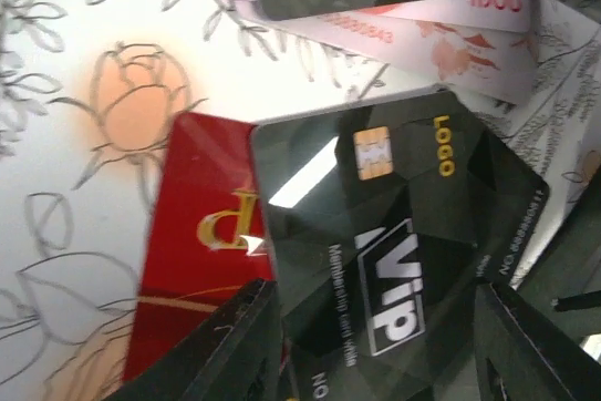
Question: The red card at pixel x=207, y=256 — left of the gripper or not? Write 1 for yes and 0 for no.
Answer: 1

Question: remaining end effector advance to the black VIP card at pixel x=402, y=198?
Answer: Approximately 2.5cm.

